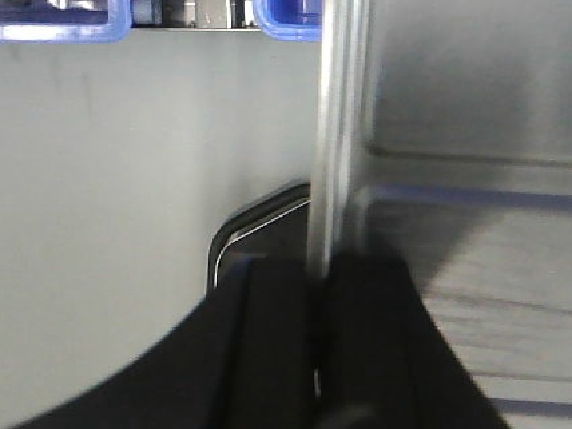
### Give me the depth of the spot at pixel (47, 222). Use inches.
38.9

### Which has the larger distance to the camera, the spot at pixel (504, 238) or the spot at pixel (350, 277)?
spot at pixel (504, 238)

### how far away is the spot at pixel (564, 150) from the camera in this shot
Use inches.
4.9

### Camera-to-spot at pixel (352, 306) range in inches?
4.0

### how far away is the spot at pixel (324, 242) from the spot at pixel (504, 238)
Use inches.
1.5

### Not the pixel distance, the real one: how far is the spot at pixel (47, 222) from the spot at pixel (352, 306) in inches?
37.7

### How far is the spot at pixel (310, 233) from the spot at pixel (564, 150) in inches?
2.0

